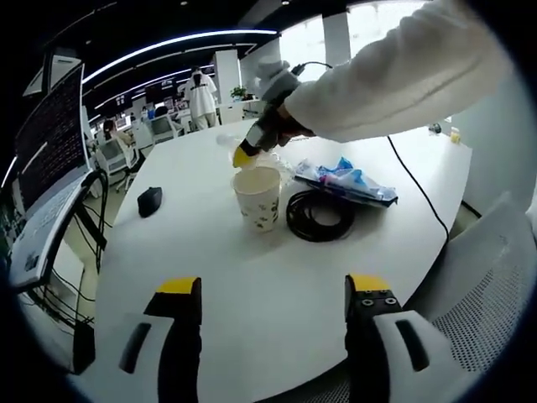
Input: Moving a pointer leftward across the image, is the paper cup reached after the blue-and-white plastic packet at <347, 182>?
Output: yes
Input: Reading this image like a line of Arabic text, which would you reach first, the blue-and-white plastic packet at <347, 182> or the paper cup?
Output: the blue-and-white plastic packet
